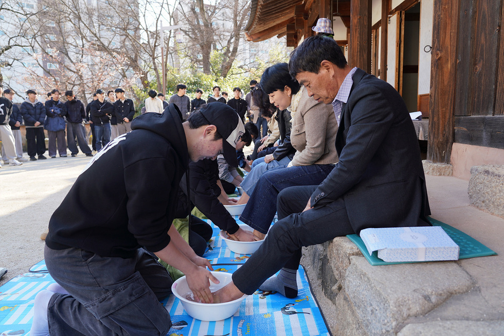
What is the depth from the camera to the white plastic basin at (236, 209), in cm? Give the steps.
Edges: (223, 205), (246, 204)
Real size across the line of sight ≈ 22.6 cm
Size in the image = √((246 - 223)² + (205 - 204)²) = 23 px
Focal length ≈ 360 px
Depth = focal length · real size / size in the image = 360 · 22.6 / 23 = 353.7 cm
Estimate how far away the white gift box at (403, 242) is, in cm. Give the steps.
Edges: (365, 245), (455, 242)
Real size across the line of sight ≈ 35.4 cm
Size in the image = √((455 - 365)² + (245 - 242)²) = 90 px
Depth = focal length · real size / size in the image = 360 · 35.4 / 90 = 141.6 cm
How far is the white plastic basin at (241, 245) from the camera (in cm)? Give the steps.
Edges: (222, 239), (262, 239)
Real size across the line of sight ≈ 30.5 cm
Size in the image = 262 - 222 = 40 px
Depth = focal length · real size / size in the image = 360 · 30.5 / 40 = 274.5 cm
